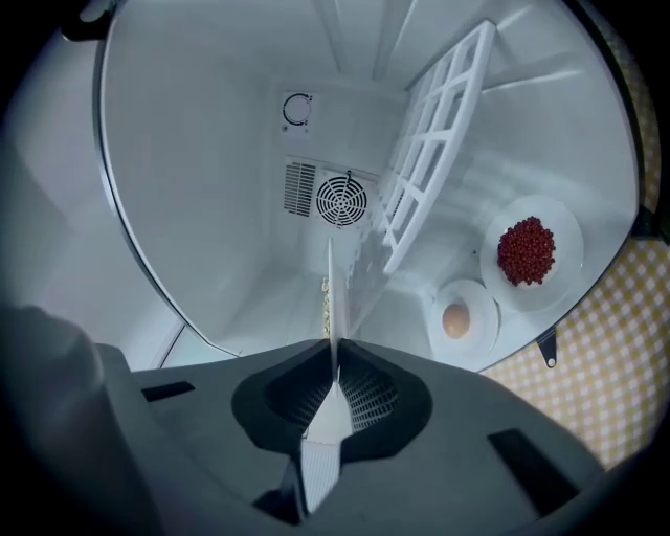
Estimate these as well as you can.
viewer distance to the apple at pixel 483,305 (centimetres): not in view
point-to-point distance the point at 198,251–the point at 440,319 (centimetres): 39.8
far object the round fan grille vs the point at 424,296: point at 424,296
the shelf at pixel 433,146 depth value (centimetres): 7.2
